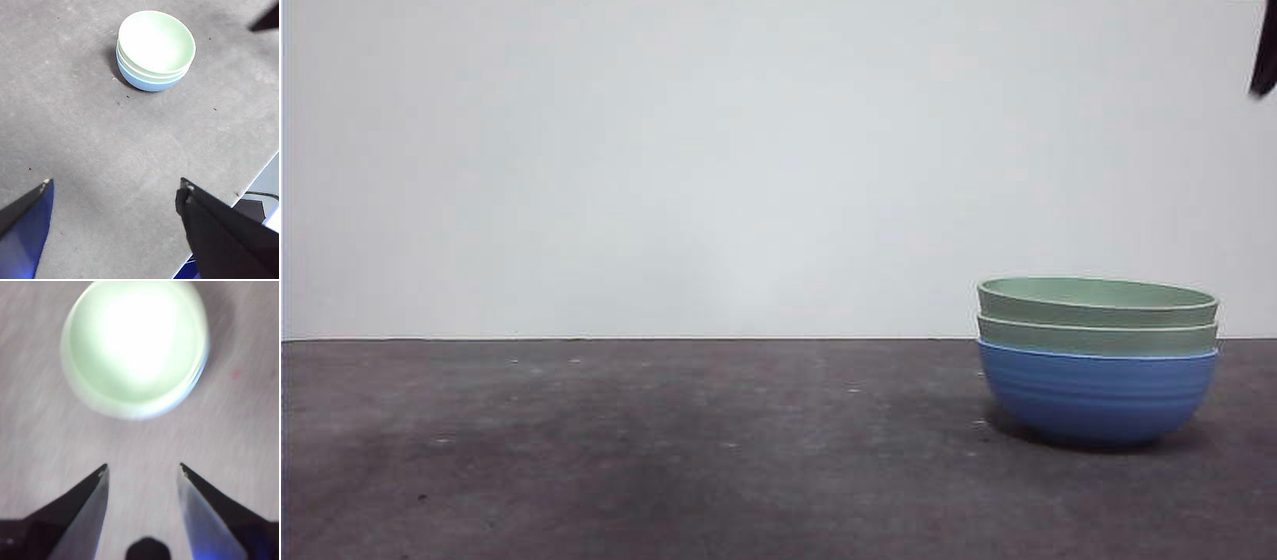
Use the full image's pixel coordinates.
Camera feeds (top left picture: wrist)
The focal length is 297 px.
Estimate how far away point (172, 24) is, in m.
0.559
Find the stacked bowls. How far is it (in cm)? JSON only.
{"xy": [156, 51], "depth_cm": 57.0}
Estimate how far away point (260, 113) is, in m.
0.575
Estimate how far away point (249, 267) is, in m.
0.077
